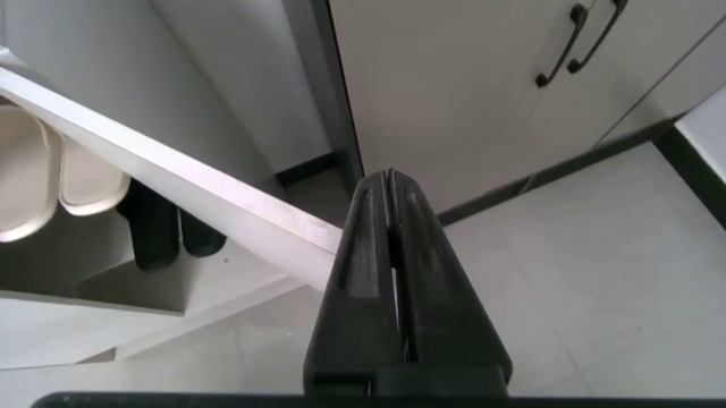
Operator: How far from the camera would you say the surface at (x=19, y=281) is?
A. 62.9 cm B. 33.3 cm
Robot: A
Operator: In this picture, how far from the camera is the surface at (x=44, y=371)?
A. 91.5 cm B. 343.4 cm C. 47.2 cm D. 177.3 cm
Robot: A
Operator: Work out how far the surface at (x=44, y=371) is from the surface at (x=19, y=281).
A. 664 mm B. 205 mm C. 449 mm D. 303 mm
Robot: C
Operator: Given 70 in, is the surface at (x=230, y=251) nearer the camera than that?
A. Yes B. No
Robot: A
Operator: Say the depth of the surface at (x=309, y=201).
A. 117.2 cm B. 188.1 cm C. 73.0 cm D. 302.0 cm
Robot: A
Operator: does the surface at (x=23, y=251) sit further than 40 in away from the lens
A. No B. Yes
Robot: A
